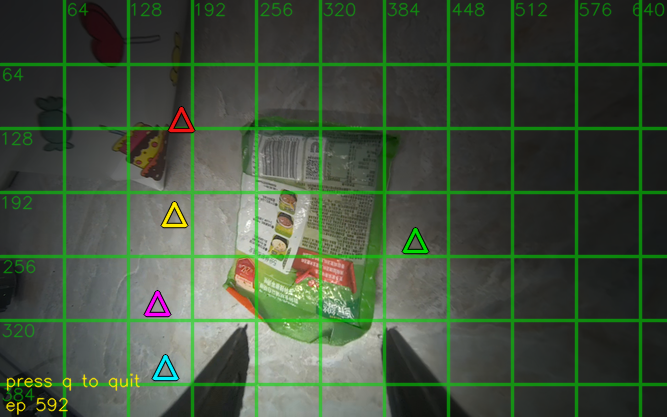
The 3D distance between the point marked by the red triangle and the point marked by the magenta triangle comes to 18 centimeters.
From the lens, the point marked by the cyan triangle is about 25 centimeters away.
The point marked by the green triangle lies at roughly 16 centimeters from the camera.
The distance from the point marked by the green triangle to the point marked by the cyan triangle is 28 centimeters.
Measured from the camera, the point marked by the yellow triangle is 23 centimeters away.
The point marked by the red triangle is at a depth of 23 centimeters.
